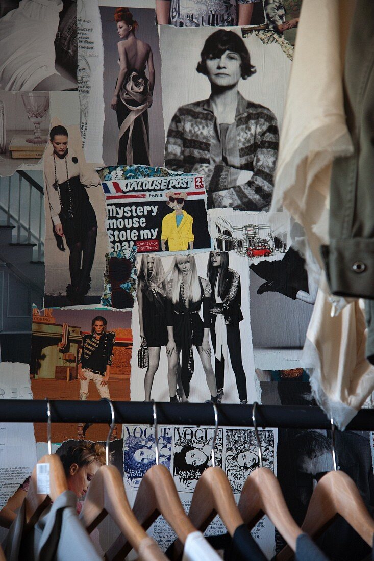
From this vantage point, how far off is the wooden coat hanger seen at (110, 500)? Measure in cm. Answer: 96cm.
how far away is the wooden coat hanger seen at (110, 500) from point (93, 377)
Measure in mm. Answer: 467mm.
